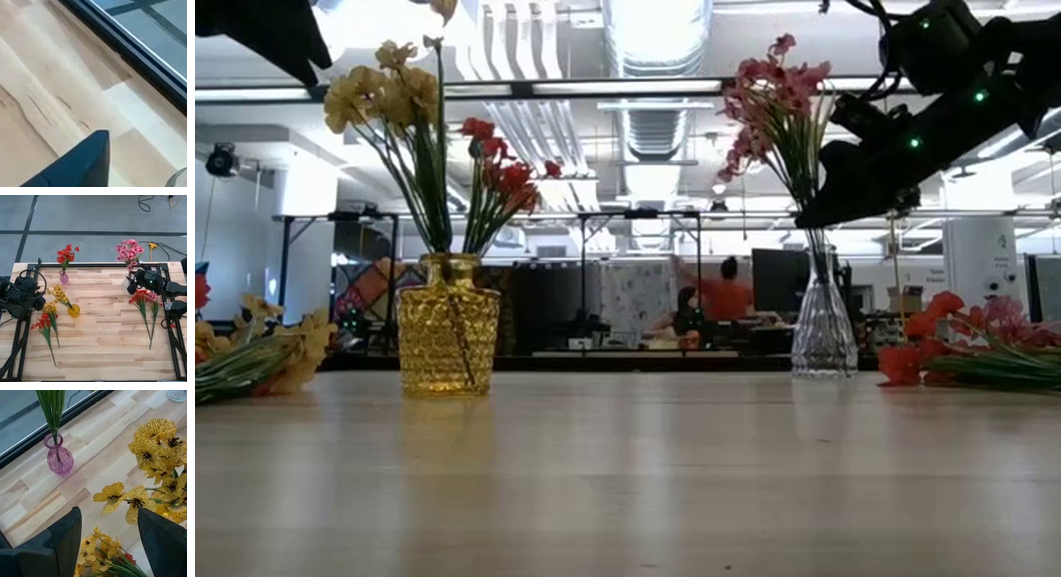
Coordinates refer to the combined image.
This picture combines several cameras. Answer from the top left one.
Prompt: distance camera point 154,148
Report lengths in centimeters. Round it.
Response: 31 cm

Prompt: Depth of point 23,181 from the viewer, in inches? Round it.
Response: 11 in

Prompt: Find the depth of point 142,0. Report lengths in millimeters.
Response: 2075 mm

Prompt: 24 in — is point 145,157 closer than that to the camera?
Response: Yes

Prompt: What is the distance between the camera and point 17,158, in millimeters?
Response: 293 mm

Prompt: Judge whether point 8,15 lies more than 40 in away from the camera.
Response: No

